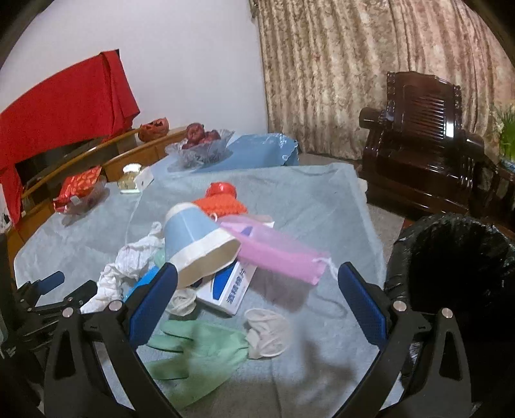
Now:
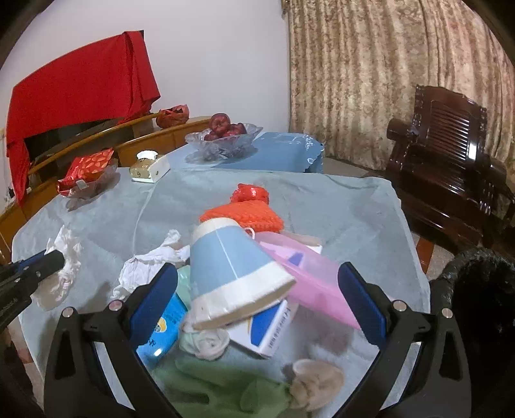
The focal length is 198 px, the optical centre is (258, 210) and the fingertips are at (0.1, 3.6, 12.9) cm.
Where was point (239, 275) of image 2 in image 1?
[195, 239]
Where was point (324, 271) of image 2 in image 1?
[274, 240]
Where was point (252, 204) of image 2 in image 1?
[219, 197]
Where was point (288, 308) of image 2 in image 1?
[242, 269]
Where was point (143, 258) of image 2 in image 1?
[134, 245]
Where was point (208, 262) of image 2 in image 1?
[175, 234]
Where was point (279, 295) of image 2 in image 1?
[229, 255]
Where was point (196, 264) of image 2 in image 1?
[167, 237]
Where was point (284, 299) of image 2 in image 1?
[236, 260]
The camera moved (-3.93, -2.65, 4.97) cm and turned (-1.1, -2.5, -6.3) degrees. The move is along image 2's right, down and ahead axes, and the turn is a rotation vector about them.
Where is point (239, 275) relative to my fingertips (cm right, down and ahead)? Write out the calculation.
In image 1: (195, 239)
Lens distortion: small
Corrected for the turn = (195, 239) rotated by (1.1, 2.5, 6.3) degrees = (202, 228)
Disparity in y = 228 − 275 = -47 px
Pixels from centre = 228 − 210 = 18 px
Depth = (focal length × move down − pixels from centre × move ahead) / disparity = (198 × (-2.65) − 18 × 4.97) / (-47) = (-524.7 − 89.46) / (-47) = -614.16 / (-47) = 13.1 cm
Right of the camera ≈ -1.3 cm
Down from the camera ≈ 4.5 cm
From the fingertips = (right, down, depth) − fingertips = (-1.3, 4.5, 13.1) − (0.1, 3.6, 12.9) = (-1.4, 0.9, 0.2) cm
Between the fingers? yes
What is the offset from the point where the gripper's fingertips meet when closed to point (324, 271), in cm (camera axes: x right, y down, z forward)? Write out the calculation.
In image 1: (274, 240)
Lens distortion: too large to triangulate
Depth ≈ 15.8 cm
Right of the camera ≈ 5.7 cm
Down from the camera ≈ 5.2 cm
From the fingertips = (right, down, depth) − fingertips = (5.7, 5.2, 15.8) − (0.1, 3.6, 12.9) = (5.6, 1.6, 2.9) cm
Between the fingers? no
